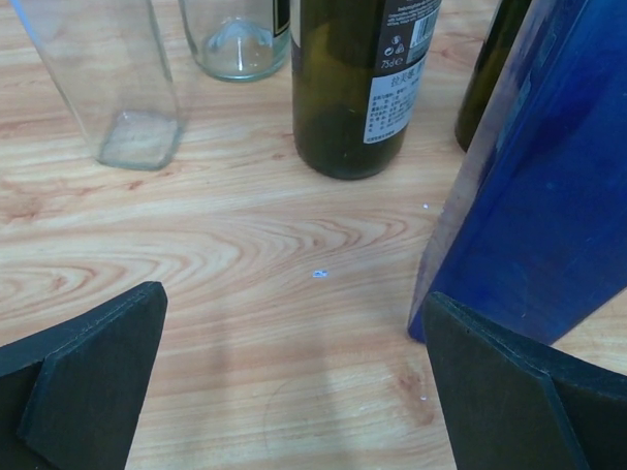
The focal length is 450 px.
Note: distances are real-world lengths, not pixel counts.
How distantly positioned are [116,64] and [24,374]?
211 millimetres

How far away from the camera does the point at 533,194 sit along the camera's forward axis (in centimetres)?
13.2

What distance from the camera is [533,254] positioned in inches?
5.95

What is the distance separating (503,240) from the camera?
0.495 ft

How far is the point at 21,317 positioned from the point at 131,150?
121 millimetres

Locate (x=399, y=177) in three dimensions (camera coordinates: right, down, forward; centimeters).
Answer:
(5.6, -3.8, 29.7)

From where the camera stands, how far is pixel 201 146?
309mm

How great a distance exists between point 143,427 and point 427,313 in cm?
14.5

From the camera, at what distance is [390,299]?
0.246 meters

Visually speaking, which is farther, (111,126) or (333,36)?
(111,126)

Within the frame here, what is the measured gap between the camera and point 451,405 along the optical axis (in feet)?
0.404

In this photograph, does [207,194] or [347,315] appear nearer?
[347,315]

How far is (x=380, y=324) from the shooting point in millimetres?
237

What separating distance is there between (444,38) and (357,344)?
28.8cm

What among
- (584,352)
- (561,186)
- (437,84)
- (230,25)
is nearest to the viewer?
(561,186)

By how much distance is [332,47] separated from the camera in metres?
0.216

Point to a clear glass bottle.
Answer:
(128, 85)

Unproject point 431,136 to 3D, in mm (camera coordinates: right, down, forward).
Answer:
(83, -69, 319)

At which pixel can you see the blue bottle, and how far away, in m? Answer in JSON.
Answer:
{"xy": [573, 146], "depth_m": 0.117}
